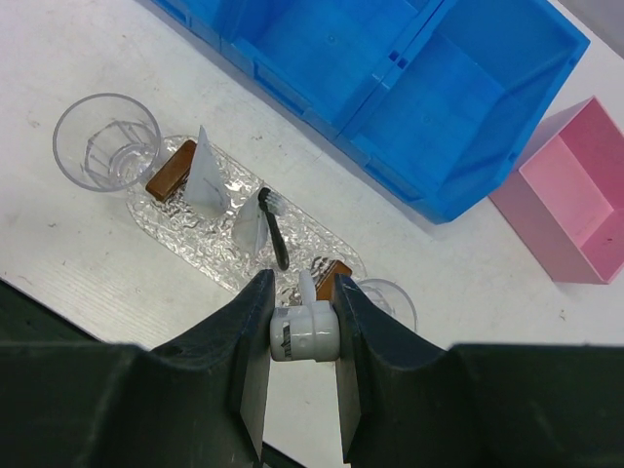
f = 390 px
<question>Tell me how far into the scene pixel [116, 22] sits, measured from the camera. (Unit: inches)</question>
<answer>Depth: 16.1 in.</answer>
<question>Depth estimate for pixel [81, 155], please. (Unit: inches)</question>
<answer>It's about 13.2 in away.</answer>
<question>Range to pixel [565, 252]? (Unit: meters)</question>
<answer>0.441 m.</answer>
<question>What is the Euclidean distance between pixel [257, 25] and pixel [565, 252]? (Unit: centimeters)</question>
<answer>About 43.0 cm.</answer>
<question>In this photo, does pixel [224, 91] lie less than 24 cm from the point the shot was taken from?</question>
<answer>nope</answer>
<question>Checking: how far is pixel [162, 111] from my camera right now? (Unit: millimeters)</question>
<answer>Depth: 411 mm.</answer>
